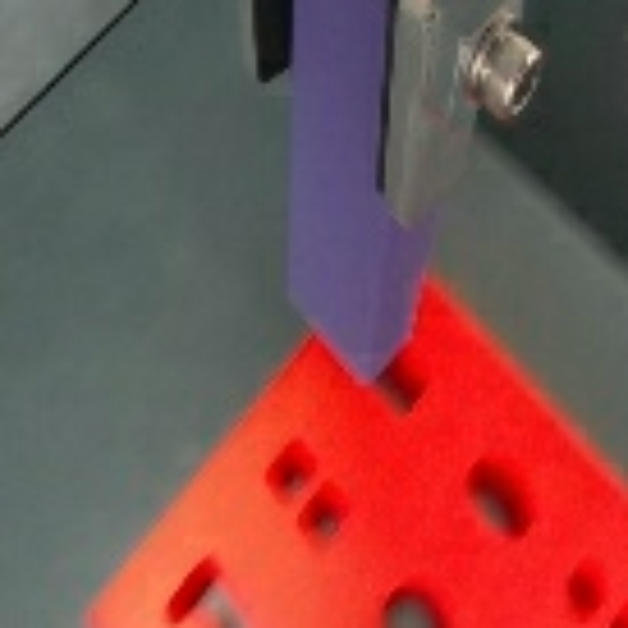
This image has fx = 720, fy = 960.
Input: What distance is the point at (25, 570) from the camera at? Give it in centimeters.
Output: 42.8
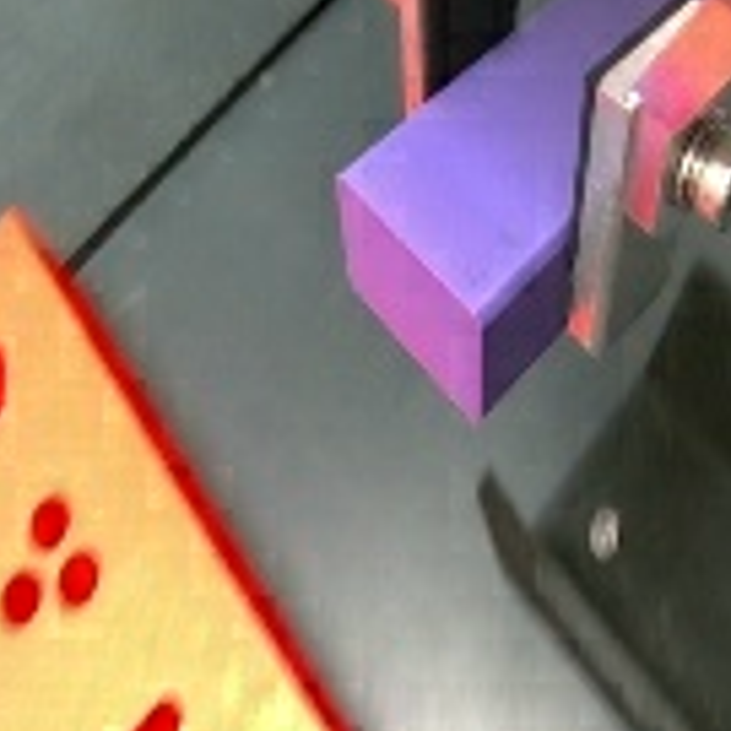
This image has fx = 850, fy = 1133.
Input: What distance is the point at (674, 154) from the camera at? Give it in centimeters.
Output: 11.0
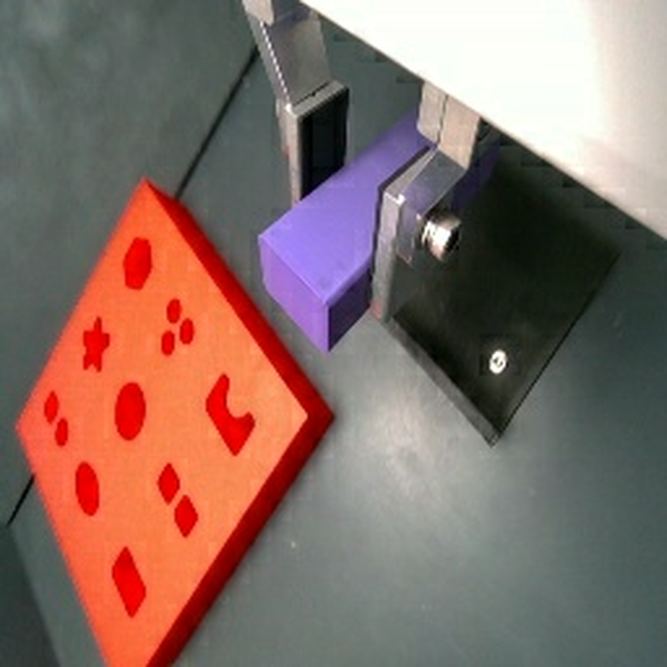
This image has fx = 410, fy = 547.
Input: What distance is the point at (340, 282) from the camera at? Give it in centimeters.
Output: 13.6
